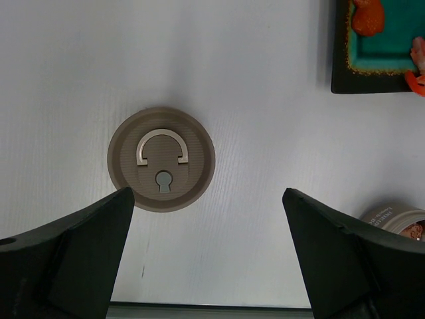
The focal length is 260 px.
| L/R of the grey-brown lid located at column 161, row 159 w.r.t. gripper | Left. |
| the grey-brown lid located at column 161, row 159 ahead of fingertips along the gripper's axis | 100 mm. |
